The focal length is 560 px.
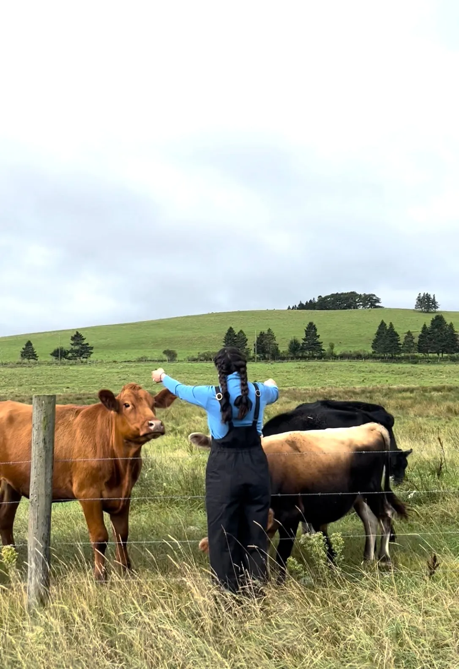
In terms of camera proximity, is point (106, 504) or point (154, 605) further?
point (106, 504)

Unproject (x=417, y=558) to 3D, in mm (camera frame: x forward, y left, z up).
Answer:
(5395, -1829, -2178)

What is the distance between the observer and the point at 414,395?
29.2 meters

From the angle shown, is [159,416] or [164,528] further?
[159,416]

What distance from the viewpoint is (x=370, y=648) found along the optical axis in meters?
3.45

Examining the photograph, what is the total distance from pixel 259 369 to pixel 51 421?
5513 centimetres

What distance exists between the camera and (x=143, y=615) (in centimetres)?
380

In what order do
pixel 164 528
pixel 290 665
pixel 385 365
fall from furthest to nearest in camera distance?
1. pixel 385 365
2. pixel 164 528
3. pixel 290 665

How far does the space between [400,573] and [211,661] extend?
2183 millimetres

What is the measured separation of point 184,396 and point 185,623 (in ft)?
5.15

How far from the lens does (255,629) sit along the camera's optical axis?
367 centimetres

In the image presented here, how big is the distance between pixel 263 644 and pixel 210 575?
122 cm

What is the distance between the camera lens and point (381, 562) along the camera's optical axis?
5395 millimetres

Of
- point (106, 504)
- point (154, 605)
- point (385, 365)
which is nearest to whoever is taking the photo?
point (154, 605)

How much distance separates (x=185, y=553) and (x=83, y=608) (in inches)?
75.9

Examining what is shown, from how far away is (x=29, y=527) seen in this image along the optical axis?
4.49 metres

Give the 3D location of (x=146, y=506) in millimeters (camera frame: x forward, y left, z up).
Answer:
(8289, 1246, -2570)

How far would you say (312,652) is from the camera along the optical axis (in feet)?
11.4

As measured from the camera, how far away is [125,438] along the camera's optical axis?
5.41m

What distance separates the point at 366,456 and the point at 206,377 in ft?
126

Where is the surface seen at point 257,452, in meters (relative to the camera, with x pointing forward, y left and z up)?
(4.24, -0.21, -0.90)

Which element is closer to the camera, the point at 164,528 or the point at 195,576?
the point at 195,576

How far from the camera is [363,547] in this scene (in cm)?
621
